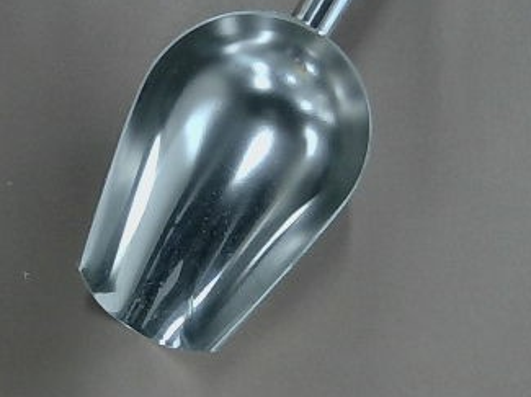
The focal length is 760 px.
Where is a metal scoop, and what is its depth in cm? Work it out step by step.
Position in the image: (240, 154)
Endpoints: (188, 31), (369, 122)
Apparent size = sqrt((369 - 188)^2 + (122 - 31)^2) = 203 px
True size ≈ 8.1 cm
Distance from the camera = focal length * true size / apparent size = 760 * 8.1 / 203 = 30.3 cm
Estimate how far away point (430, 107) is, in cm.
34.3
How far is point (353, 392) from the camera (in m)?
0.33
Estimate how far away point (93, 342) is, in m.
0.33
